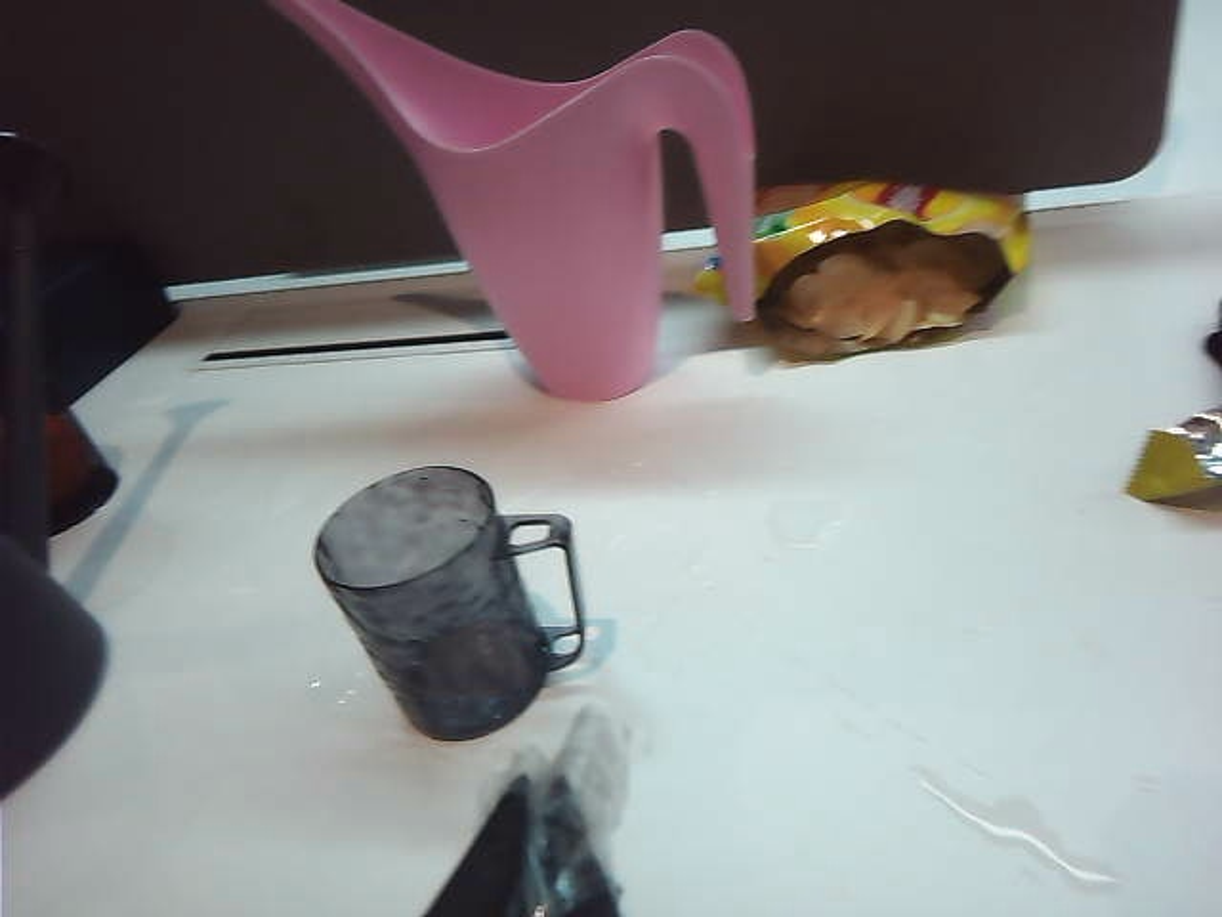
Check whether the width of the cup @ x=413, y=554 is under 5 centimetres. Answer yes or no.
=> no
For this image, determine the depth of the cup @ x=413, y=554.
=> Roughly 37.3 centimetres from the viewpoint.
